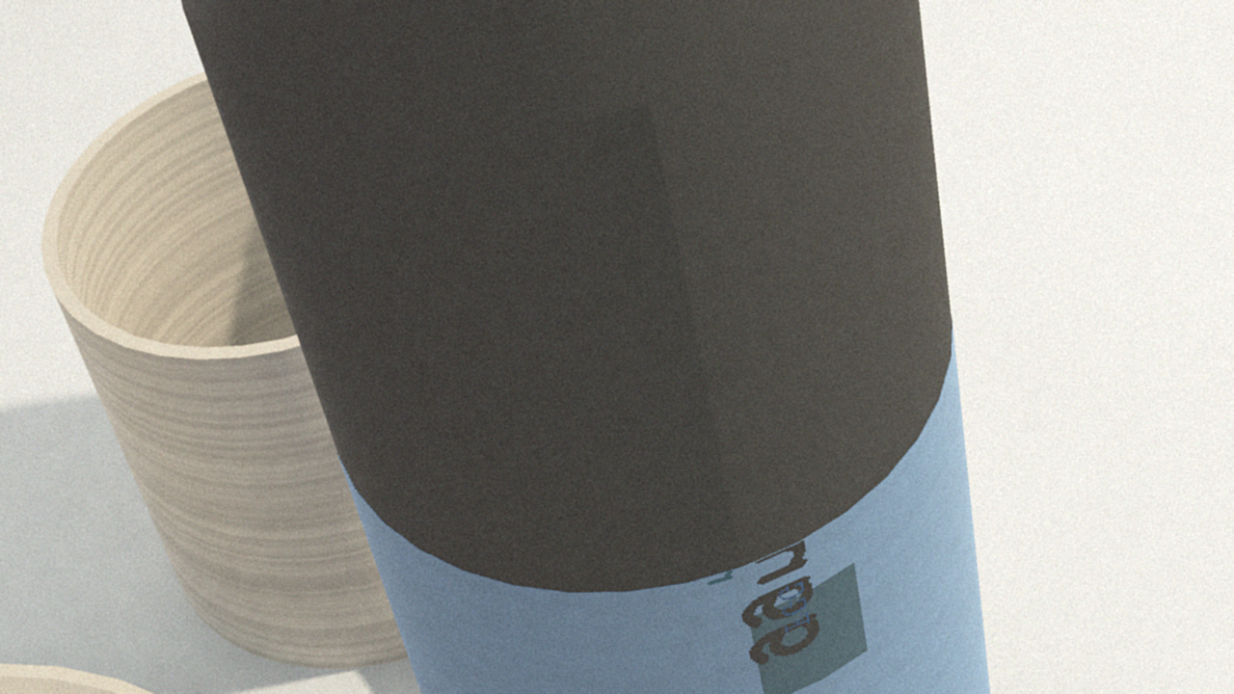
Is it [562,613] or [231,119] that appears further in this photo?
[562,613]

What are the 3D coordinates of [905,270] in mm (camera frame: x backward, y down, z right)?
(-323, -10, 36)

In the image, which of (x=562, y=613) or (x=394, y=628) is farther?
(x=394, y=628)

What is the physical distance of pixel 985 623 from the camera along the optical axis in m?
0.514

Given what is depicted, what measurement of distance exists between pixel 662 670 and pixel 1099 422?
22.8 centimetres

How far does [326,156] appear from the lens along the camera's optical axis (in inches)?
11.38

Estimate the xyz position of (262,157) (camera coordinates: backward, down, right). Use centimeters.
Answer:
(-30.1, -2.2, -4.1)

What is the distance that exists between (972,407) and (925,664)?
194 mm

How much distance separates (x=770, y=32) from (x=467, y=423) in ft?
0.213

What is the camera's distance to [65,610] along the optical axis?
1.829ft

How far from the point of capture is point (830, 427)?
0.323m

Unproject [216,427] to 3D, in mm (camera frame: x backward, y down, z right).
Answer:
(-484, 15, -75)

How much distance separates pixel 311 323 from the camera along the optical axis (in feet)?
1.057

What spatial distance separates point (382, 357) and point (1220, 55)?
1.200 ft

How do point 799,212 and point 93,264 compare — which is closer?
point 799,212

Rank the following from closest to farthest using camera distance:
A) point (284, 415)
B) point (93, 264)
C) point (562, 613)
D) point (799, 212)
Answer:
point (799, 212)
point (562, 613)
point (284, 415)
point (93, 264)

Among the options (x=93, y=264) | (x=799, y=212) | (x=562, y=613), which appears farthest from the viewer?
(x=93, y=264)

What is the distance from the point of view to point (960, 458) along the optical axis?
0.364 meters

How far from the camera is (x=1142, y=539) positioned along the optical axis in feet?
1.715

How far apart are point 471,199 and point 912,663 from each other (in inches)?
4.54

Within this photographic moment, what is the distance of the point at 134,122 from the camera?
20.73 inches

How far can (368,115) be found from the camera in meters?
0.281
